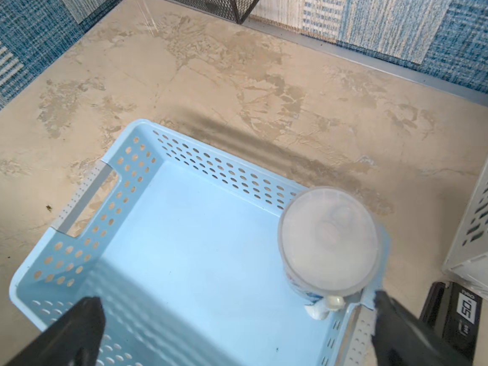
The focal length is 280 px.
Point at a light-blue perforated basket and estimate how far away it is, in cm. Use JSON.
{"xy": [214, 340], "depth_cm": 29.7}
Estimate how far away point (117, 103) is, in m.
0.49
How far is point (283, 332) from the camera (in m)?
0.29
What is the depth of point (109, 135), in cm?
45.6
